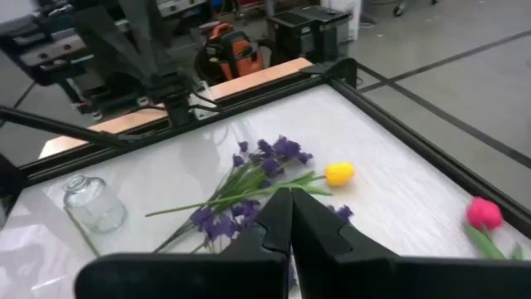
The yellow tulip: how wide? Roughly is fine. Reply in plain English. To grasp the yellow tulip, the gripper must open about 4 centimeters.
